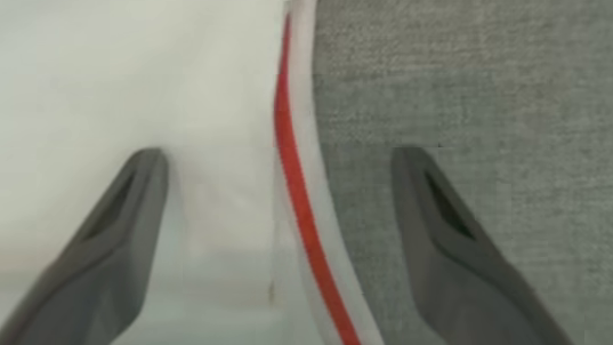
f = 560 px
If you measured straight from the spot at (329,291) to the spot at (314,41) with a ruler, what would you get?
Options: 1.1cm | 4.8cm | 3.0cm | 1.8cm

4.8cm

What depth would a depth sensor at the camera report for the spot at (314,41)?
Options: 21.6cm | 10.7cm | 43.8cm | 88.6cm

10.7cm

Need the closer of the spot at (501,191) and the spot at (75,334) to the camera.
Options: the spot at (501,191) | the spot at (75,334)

the spot at (75,334)

